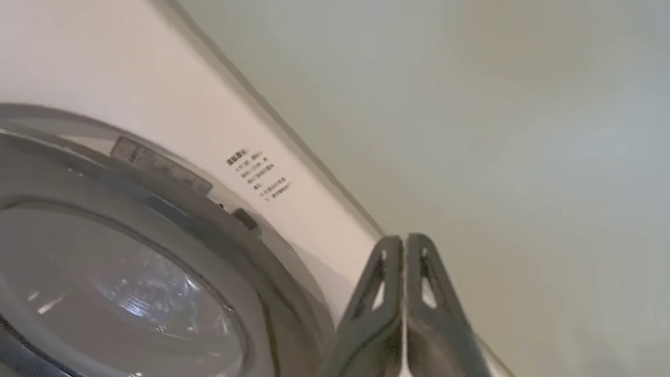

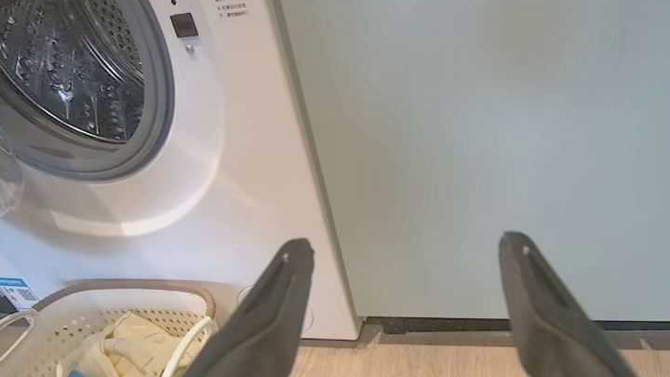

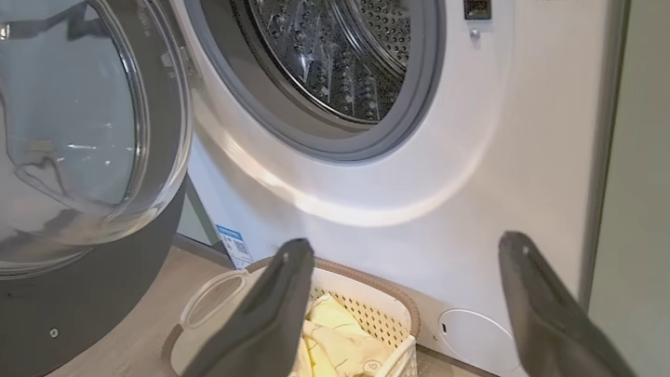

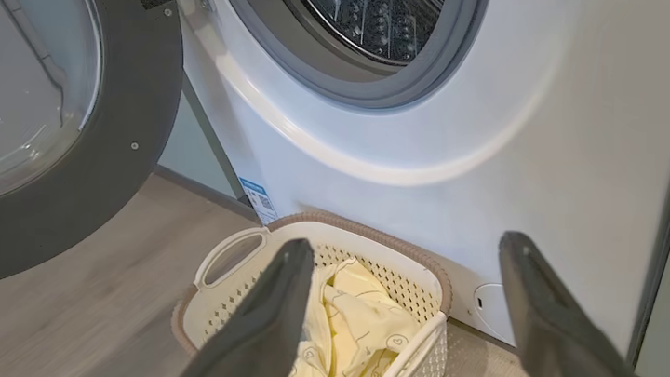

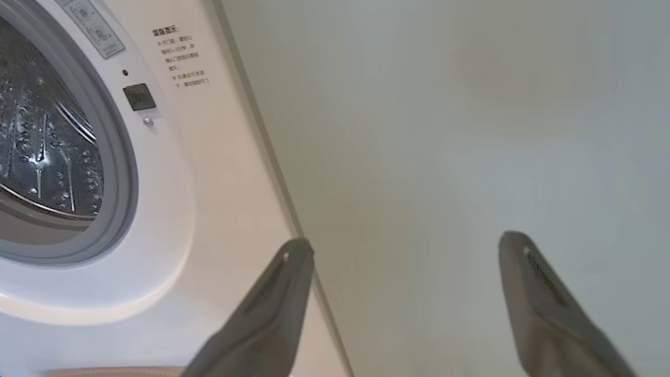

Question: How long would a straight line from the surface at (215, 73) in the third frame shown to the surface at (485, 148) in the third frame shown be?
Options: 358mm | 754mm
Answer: 358mm

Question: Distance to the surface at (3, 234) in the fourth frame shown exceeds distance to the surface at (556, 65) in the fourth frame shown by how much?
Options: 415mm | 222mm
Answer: 222mm

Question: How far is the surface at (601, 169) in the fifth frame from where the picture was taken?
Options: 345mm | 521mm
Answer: 345mm

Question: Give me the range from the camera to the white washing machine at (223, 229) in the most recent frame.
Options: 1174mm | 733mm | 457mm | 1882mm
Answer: 457mm

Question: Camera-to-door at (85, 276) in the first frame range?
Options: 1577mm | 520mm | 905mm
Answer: 520mm

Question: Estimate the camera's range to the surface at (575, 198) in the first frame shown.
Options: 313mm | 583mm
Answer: 313mm

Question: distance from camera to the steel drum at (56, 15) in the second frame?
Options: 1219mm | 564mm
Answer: 564mm

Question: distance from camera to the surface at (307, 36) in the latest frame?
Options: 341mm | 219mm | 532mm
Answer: 341mm

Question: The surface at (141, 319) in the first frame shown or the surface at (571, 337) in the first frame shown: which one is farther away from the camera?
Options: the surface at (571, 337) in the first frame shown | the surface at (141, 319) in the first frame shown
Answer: the surface at (141, 319) in the first frame shown

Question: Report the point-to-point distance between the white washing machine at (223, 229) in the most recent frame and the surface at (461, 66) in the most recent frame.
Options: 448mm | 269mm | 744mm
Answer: 269mm

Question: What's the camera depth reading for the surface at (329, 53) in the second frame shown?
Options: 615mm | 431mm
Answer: 431mm

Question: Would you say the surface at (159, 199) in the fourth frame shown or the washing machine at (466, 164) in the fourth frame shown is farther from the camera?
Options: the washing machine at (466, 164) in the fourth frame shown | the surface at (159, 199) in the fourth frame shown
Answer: the surface at (159, 199) in the fourth frame shown

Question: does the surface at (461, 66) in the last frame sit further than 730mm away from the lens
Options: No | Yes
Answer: No

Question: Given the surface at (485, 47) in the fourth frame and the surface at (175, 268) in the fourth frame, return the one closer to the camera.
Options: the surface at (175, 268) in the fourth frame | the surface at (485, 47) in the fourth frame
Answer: the surface at (485, 47) in the fourth frame

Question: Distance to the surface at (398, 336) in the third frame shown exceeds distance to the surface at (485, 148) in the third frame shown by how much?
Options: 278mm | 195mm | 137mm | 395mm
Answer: 195mm

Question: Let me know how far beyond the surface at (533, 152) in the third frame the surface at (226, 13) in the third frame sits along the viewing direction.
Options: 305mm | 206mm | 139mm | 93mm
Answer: 206mm

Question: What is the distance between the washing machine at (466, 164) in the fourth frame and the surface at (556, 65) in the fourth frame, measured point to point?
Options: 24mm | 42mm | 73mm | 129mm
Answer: 129mm

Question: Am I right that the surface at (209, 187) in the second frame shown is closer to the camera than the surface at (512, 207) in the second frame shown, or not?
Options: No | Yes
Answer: No

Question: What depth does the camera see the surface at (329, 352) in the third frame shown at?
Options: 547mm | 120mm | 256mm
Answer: 547mm

